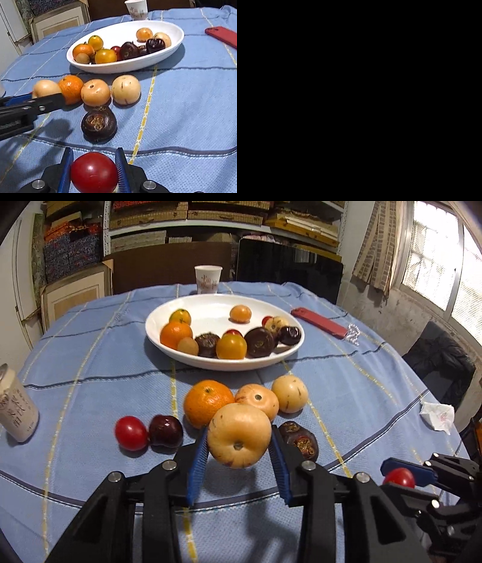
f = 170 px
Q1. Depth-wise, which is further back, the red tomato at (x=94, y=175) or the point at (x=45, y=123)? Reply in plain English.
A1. The point at (x=45, y=123), by depth.

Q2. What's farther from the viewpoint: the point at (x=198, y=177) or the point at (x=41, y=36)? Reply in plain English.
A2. It would be the point at (x=41, y=36).

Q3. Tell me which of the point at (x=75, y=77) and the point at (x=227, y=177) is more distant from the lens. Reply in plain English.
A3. The point at (x=75, y=77), I'd say.

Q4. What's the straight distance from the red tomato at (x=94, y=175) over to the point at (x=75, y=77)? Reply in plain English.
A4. Looks like 189 millimeters.

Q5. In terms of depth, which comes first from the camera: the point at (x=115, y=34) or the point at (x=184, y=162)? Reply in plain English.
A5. The point at (x=184, y=162) is in front.

